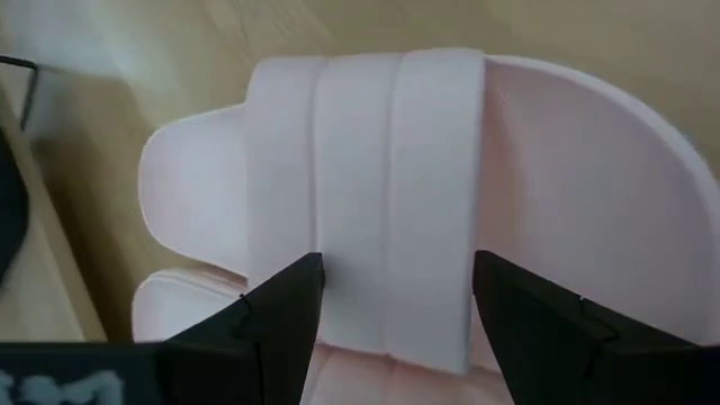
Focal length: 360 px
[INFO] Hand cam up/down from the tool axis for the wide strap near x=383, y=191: up
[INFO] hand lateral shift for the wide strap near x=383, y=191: left by 0.4 cm
